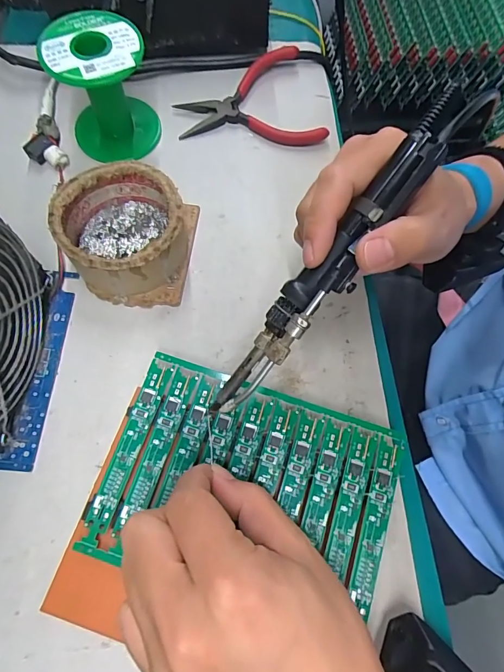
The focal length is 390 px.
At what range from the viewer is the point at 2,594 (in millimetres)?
220

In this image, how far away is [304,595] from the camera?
151 mm

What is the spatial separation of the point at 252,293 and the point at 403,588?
0.682ft

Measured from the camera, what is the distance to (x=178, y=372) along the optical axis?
0.830ft

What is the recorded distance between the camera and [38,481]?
0.790ft

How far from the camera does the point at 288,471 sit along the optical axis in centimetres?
23.6

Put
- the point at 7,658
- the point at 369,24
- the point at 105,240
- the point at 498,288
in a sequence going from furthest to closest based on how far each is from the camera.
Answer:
the point at 369,24
the point at 498,288
the point at 105,240
the point at 7,658

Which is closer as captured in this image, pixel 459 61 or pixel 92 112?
pixel 92 112

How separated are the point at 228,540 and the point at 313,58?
40.4 centimetres

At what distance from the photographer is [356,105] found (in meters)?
0.67

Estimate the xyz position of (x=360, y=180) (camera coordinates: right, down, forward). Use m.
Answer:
(0.055, -0.078, 0.198)

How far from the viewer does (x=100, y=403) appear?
25.8 centimetres

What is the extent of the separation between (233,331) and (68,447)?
0.427 ft

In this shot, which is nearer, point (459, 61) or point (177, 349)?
point (177, 349)

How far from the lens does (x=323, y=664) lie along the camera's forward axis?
14.1 centimetres

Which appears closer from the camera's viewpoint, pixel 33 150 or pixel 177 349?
pixel 177 349

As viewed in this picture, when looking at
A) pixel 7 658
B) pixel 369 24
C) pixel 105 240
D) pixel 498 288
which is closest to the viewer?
pixel 7 658

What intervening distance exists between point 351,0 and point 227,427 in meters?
0.71

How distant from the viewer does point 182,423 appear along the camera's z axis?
0.799ft

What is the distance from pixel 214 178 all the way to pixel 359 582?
0.986 feet

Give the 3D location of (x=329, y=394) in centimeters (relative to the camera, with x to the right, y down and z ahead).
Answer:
(5.3, 4.0, 26.8)

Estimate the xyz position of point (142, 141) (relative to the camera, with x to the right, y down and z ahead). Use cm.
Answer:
(-9.1, -16.1, 32.6)

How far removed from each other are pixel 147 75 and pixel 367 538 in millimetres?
401
